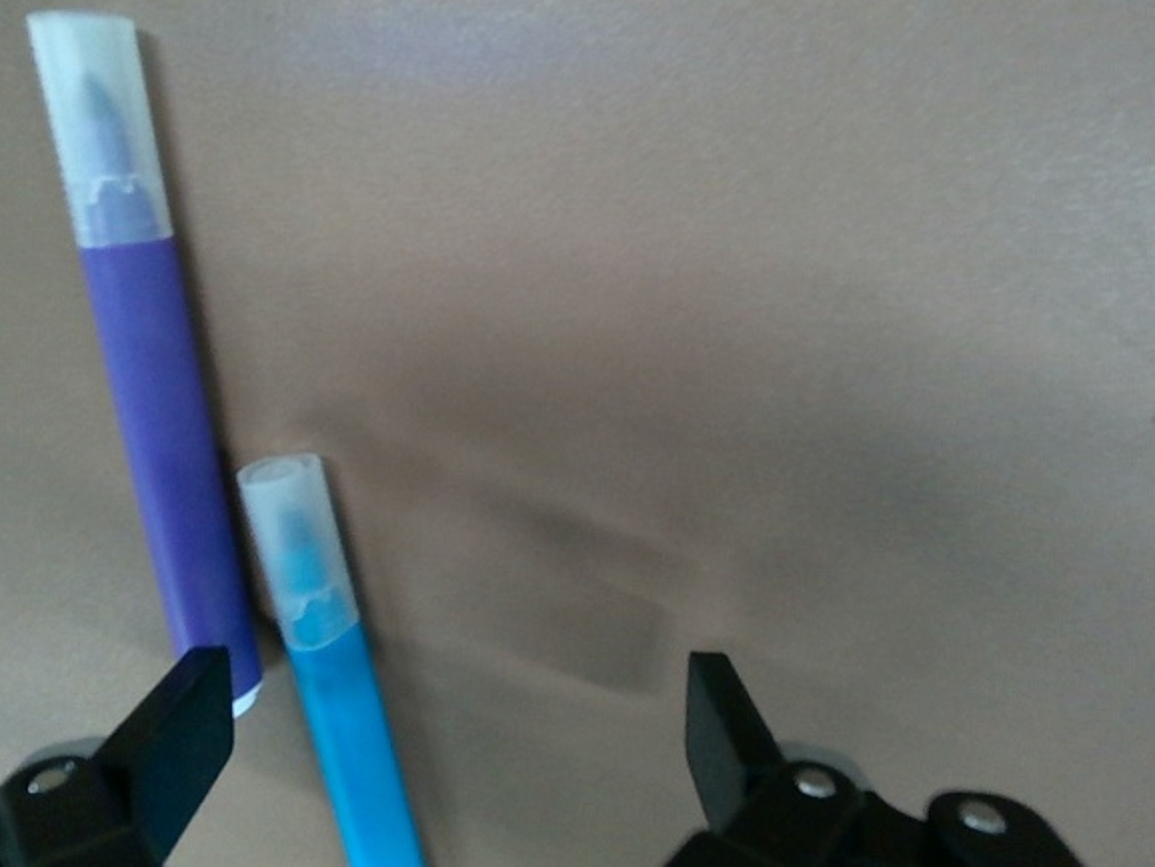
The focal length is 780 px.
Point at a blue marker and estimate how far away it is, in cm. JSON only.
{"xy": [285, 487], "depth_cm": 14.4}
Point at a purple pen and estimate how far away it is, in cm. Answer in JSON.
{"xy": [85, 51], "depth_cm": 12.1}
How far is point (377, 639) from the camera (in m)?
0.159
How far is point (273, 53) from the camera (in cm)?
12.6
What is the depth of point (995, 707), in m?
0.151
